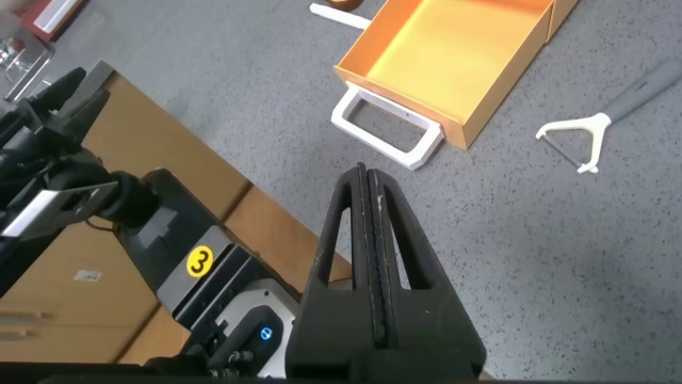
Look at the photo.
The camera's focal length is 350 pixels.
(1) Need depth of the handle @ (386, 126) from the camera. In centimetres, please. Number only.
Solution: 46.9
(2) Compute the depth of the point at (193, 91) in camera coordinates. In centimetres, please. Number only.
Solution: 67.3
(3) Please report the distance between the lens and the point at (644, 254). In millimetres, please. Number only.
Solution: 310
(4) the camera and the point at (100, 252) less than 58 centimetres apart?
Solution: No
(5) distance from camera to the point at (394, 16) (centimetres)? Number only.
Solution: 48.6
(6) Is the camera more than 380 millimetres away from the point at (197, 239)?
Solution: Yes
